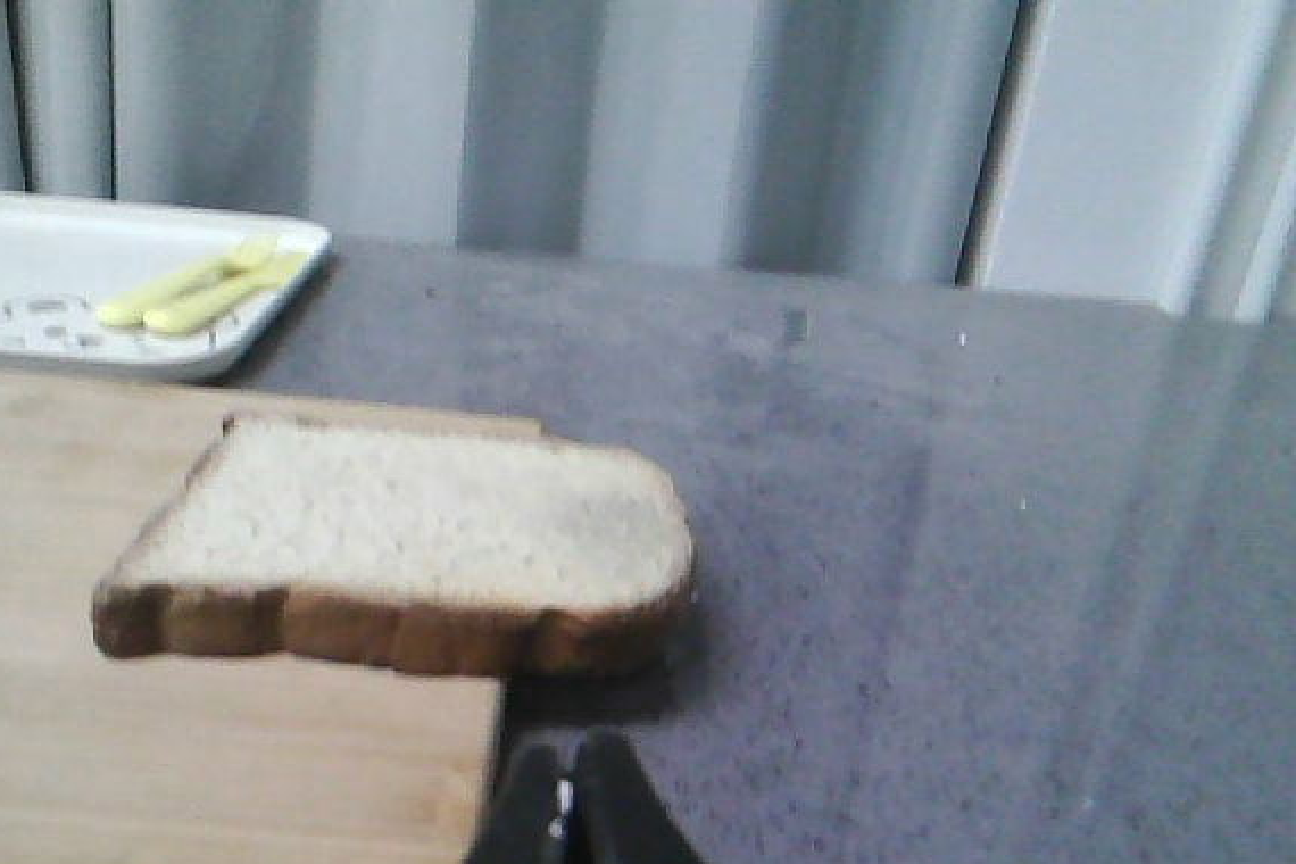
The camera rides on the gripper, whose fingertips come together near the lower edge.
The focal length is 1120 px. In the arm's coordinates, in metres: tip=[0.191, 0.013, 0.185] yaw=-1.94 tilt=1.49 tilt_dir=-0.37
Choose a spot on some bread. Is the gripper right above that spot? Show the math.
Bread: pixel (410, 551)
Going straight down, the gripper lands: below the picture
Gap right in the picture ≈ -0.040 m
Gap up in the picture ≈ 0.155 m
Picture right, in the arm's axes = (cos(yaw), sin(yaw)) = (cos(-1.94), sin(-1.94)) = (-0.361, -0.933)
Picture up, in the arm's axes = (-sin(yaw), cos(yaw)) = (0.933, -0.361)
Move = gap right · picture right + gap up · picture up = -0.040 · (-0.361, -0.933) + 0.155 · (0.933, -0.361) = (0.159, -0.019) m
Target = tip + move = (0.191, 0.013) + (0.159, -0.019) = (0.350, -0.006) m
Length of the move = √(0.159² + (-0.019)²) = 0.160 m
Lined up (within 0.02 m)? 0.160 ≥ 0.02, so no
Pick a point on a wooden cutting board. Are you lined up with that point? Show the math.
Wooden cutting board: pixel (258, 817)
Going straight down, the gripper lands: below the picture
Gap right in the picture ≈ -0.058 m
Gap up in the picture ≈ 0.076 m
Picture right, in the arm's axes = (cos(yaw), sin(yaw)) = (cos(-1.94), sin(-1.94)) = (-0.361, -0.933)
Picture up, in the arm's axes = (-sin(yaw), cos(yaw)) = (0.933, -0.361)
Move = gap right · picture right + gap up · picture up = -0.058 · (-0.361, -0.933) + 0.076 · (0.933, -0.361) = (0.092, 0.027) m
Target = tip + move = (0.191, 0.013) + (0.092, 0.027) = (0.283, 0.040) m
Length of the move = √(0.092² + 0.027²) = 0.096 m
Lined up (within 0.02 m)? 0.096 ≥ 0.02, so no
